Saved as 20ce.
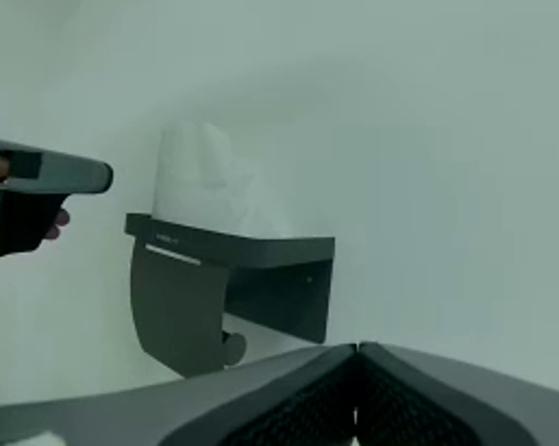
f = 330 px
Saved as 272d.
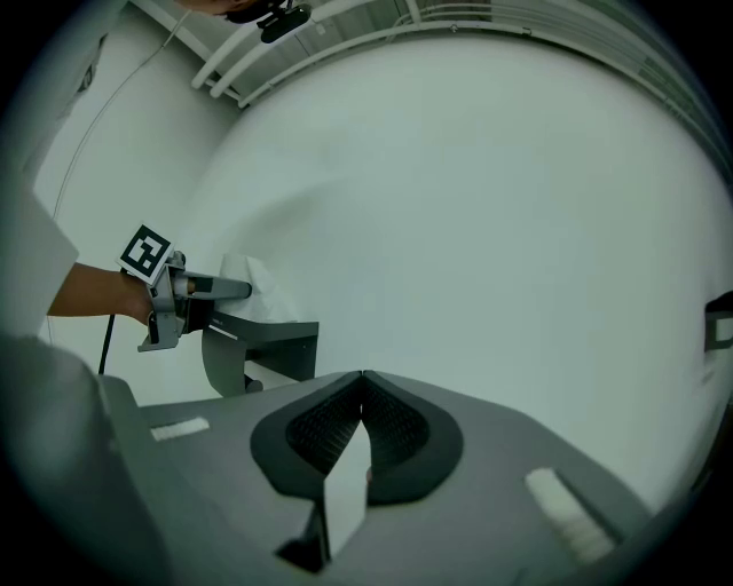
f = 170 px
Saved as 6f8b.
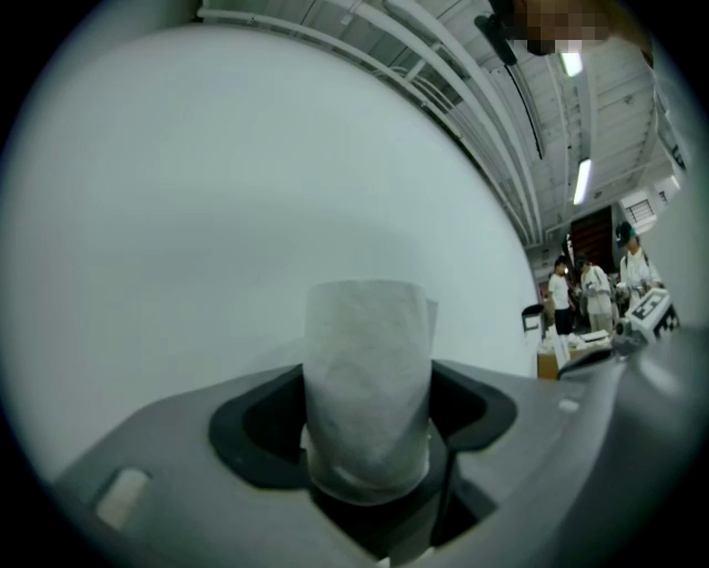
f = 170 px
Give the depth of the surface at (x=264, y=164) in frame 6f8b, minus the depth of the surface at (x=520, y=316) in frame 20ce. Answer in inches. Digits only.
-2.1
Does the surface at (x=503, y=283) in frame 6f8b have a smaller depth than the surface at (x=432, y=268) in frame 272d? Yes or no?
no
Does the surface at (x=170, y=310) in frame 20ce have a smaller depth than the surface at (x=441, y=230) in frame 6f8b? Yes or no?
yes
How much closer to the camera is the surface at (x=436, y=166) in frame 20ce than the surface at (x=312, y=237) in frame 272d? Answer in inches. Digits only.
1.6
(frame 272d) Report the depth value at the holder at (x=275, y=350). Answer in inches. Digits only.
11.3
